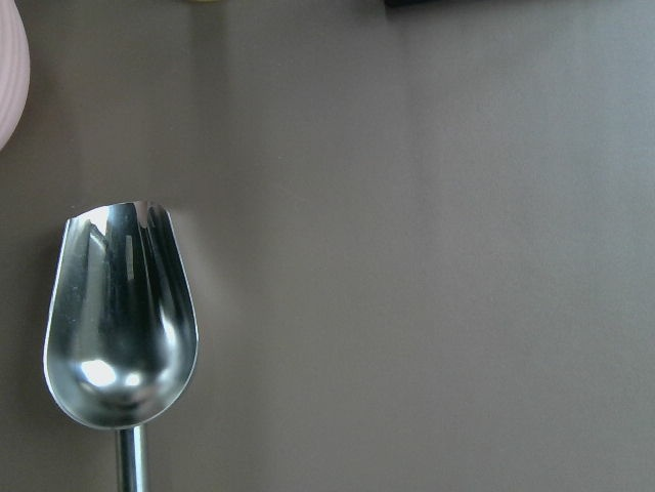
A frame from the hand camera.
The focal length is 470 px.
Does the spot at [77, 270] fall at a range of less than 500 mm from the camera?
yes
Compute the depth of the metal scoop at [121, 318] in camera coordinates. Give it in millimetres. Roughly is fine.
309
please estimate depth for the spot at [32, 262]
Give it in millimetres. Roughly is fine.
337
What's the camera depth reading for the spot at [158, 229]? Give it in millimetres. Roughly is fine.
318
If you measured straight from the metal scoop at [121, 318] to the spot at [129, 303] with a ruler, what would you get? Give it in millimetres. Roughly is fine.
10
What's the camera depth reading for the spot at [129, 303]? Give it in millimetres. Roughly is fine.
311
